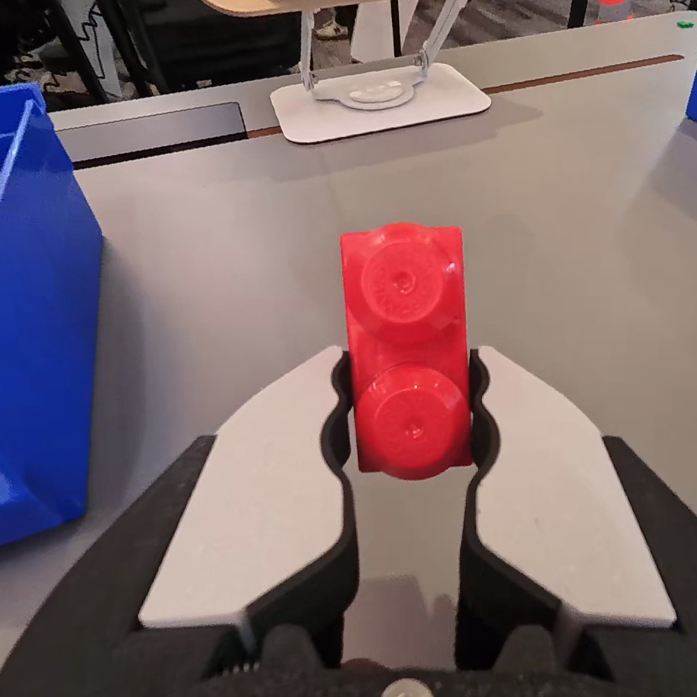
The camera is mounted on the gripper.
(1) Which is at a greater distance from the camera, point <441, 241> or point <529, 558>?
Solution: point <441, 241>
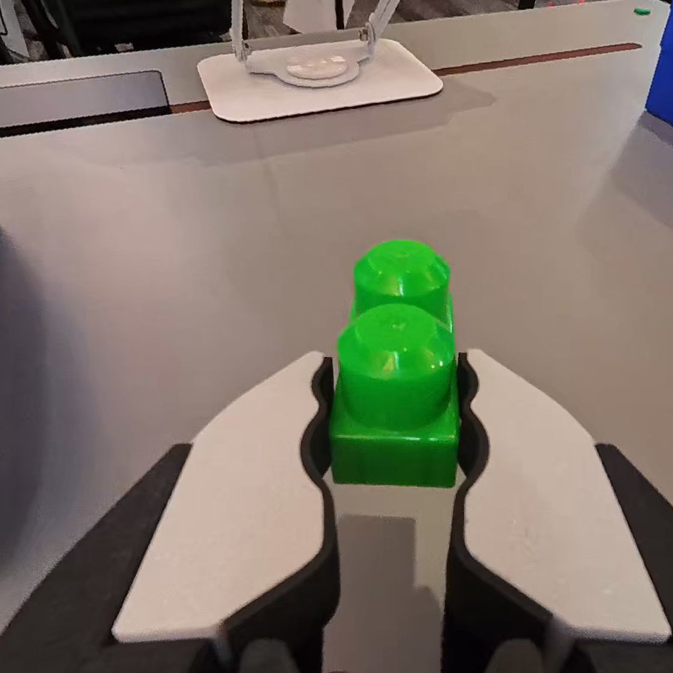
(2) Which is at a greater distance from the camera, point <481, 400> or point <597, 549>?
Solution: point <481, 400>
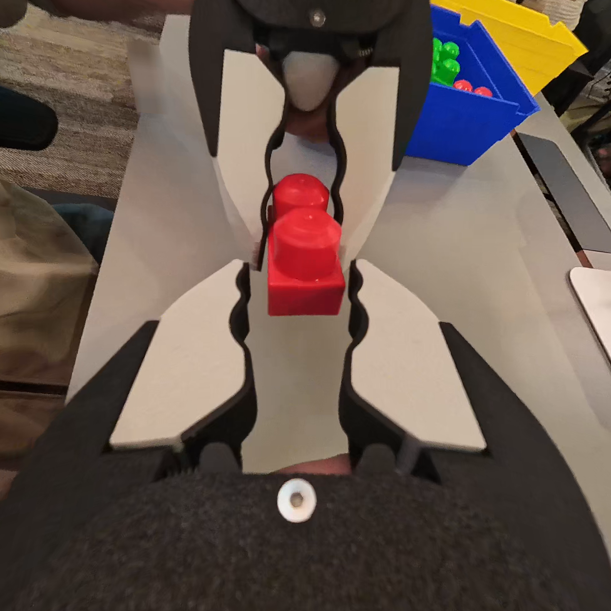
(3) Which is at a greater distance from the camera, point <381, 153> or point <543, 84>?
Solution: point <543, 84>
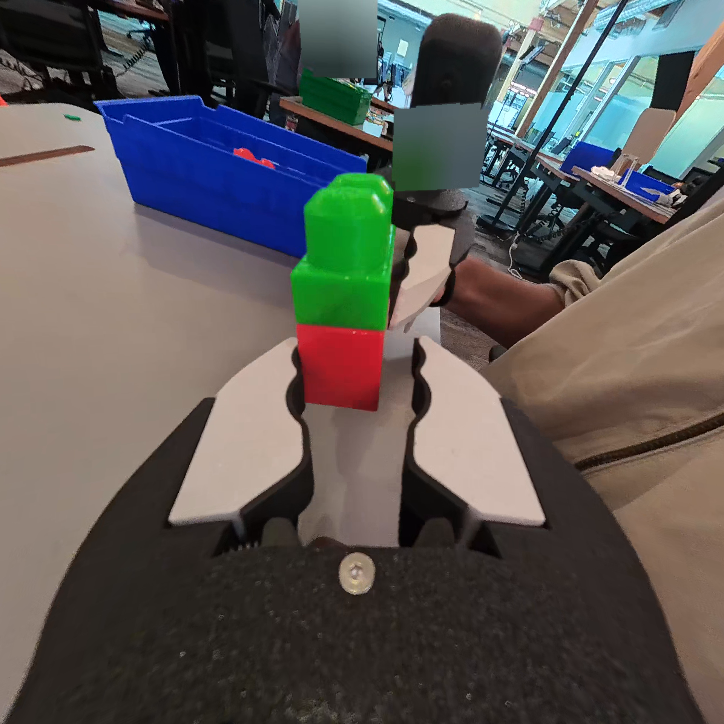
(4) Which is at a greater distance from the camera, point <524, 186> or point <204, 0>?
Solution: point <524, 186>
